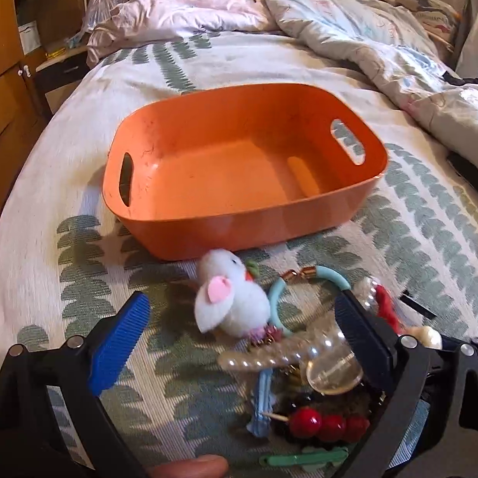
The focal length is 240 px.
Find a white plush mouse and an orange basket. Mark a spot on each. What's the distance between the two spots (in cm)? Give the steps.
White plush mouse: pixel (232, 303), depth ~ 12.6 cm
Orange basket: pixel (240, 166), depth ~ 23.2 cm
Gap in the image plane ~ 10.1 cm
Depth gap = 23.2 - 12.6 = 10.6 cm
Total distance = sqrt(gap in the image plane**2 + depth gap**2) = sqrt(10.1**2 + 10.6**2) = 14.6 cm
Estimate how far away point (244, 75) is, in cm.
37.6
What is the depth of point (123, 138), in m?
0.18
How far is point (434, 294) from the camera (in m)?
0.15
